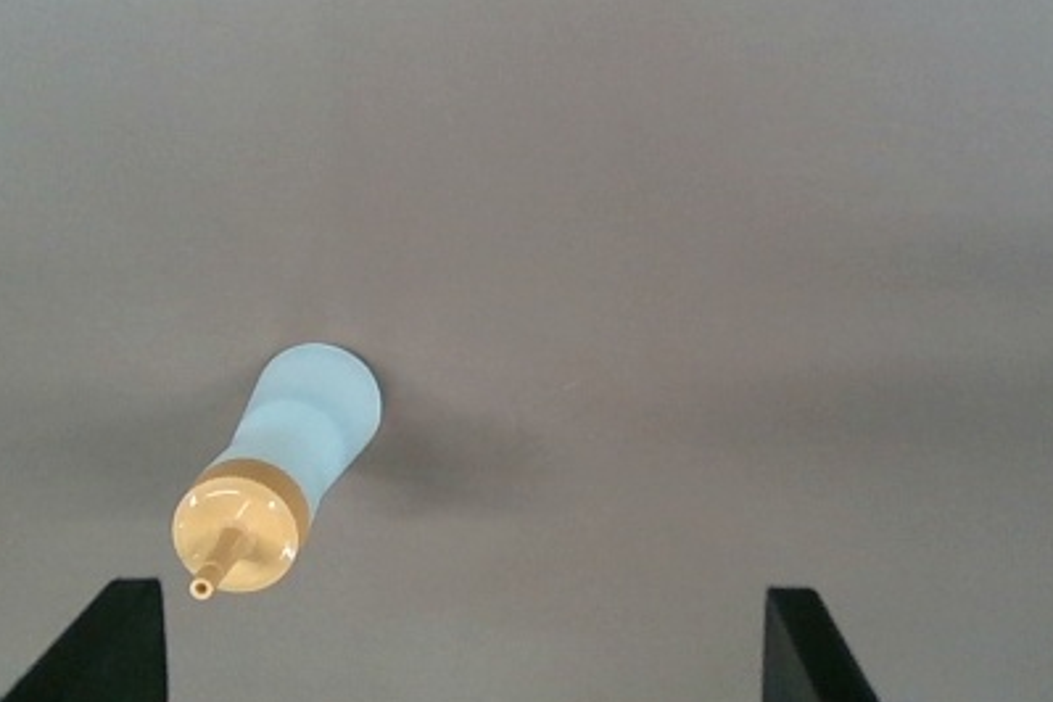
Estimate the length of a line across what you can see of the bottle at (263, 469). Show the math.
Real span ≈ 4.8 cm
Edges: (227, 446), (319, 504)
Span in the image = sqrt((319 - 227)^2 + (504 - 446)^2) = 109 px
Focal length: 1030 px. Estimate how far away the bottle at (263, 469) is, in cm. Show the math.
Depth = focal length * real span / span in the image = 1030 * 4.8 / 109 = 45.4 cm
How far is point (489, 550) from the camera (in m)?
0.594
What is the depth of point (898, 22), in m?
0.530
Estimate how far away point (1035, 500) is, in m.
0.582
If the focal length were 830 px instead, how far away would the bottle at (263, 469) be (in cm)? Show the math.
Depth = focal length * real span / span in the image = 830 * 4.8 / 109 = 36.6 cm
